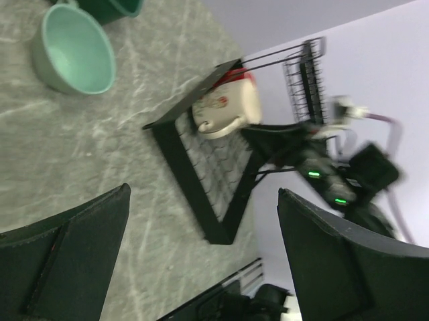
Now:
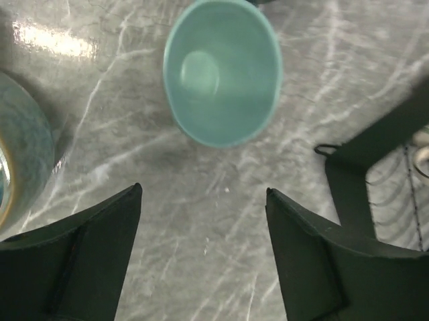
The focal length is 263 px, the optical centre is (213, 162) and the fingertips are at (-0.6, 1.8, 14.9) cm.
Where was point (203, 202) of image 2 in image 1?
[72, 164]
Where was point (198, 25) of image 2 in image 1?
[54, 24]
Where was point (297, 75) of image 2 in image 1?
[119, 79]
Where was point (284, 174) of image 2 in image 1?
[127, 146]
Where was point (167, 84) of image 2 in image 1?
[47, 53]
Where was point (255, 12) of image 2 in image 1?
[91, 21]
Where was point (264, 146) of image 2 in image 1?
[108, 123]
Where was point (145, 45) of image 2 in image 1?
[8, 36]
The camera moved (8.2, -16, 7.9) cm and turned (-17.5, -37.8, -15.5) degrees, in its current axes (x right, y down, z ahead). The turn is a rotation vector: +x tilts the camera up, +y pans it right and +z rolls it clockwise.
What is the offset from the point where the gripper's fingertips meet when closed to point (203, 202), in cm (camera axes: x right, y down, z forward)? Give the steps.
In image 1: (72, 164)
Lens distortion: small
Corrected for the turn = (72, 164) rotated by (17.5, 37.8, 15.5) degrees = (270, 70)
Parallax in y = 70 - 202 = -132 px
Pixels from centre = 70 - 162 = -92 px
Depth = (focal length · move down - pixels from centre · move ahead) / parallax = (263 · (-16) - (-92) · 7.9) / (-132) = (-4208 - (-726.8)) / (-132) = -3481.2 / (-132) = 26.4 cm
Right of the camera = (x - centre x) · depth / focal length = (203 - 213) · 26.4 / 263 = -1.0 cm
Down from the camera = (y - centre y) · depth / focal length = (202 - 162) · 26.4 / 263 = 4.0 cm
Offset = (right, down, depth) - fingertips = (-1.0, 4.0, 26.4) - (-0.6, 1.8, 14.9) = (-0.4, 2.2, 11.5) cm
If I closed now, would that point be between the fingertips? no
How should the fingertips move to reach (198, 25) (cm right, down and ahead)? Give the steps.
In image 1: (54, 24)
Lens distortion: small
Corrected for the turn = (54, 24) rotated by (17.5, 37.8, 15.5) degrees = (288, -96)
Parallax in y = -96 - 25 = -121 px
Pixels from centre = -96 - 162 = -258 px
Depth = (focal length · move down - pixels from centre · move ahead) / parallax = (263 · (-16) - (-258) · 7.9) / (-121) = (-4208 - (-2038.2)) / (-121) = -2169.8 / (-121) = 17.9 cm
Right of the camera = (x - centre x) · depth / focal length = (198 - 213) · 17.9 / 263 = -1.0 cm
Down from the camera = (y - centre y) · depth / focal length = (25 - 162) · 17.9 / 263 = -9.3 cm
Offset = (right, down, depth) - fingertips = (-1.0, -9.3, 17.9) - (-0.6, 1.8, 14.9) = (-0.4, -11.1, 3.0) cm
If I closed now, would that point be between the fingertips? no
